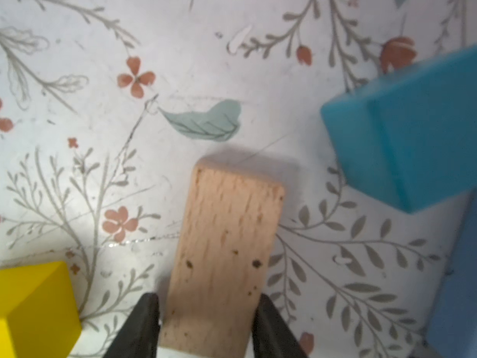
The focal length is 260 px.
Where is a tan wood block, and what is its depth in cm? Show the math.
Pixel: (234, 202)
Endpoints: (198, 355), (241, 173)
Size in pixels = √((241 - 198)² + (355 - 173)²) = 187 px
True size ≈ 5.9 cm
Distance = focal length × true size / size in pixels = 260 × 5.9 / 187 = 8.2 cm
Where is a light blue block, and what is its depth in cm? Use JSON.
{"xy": [424, 131], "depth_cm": 6.0}
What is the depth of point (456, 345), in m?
0.09
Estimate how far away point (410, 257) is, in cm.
9.4
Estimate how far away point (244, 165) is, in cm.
9.2
